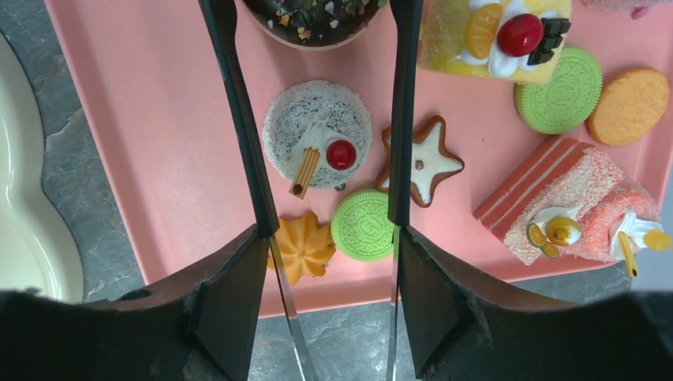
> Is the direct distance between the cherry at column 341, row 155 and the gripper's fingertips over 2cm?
yes
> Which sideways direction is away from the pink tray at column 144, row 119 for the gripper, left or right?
right
